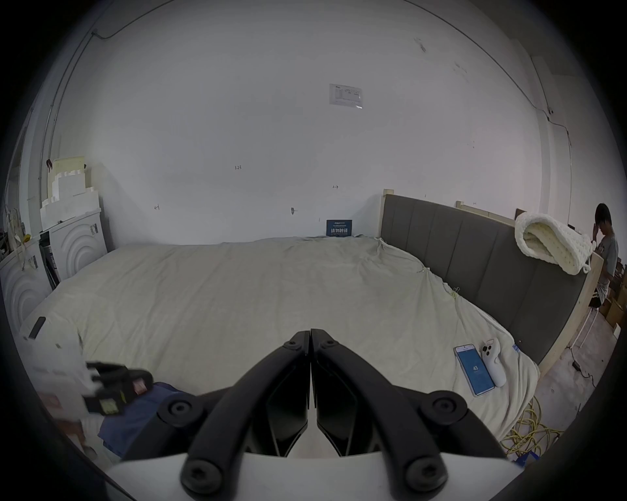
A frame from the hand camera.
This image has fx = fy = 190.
### Please estimate how far the surface at (276,165) lies from the surface at (382,169). Round it.
I'd say 70 centimeters.

### Depth reading at the surface at (347,106)? Round it.
About 95 centimeters.

### The surface at (456,349) and the surface at (423,134): distance? Round it.
Close to 143 centimeters.

### Answer this for the image: the surface at (276,165) closer to the camera than the surface at (469,261)? Return a boolean.
false

### What is the distance between the surface at (469,261) and the surface at (320,209), measured point to point? Round it.
~90 centimeters

### Give me the range from the camera to the surface at (423,134). Round it.
Around 107 centimeters.

### Which is farther away in this picture, the surface at (320,209) or the surface at (456,349)?
The surface at (320,209) is the farther one.

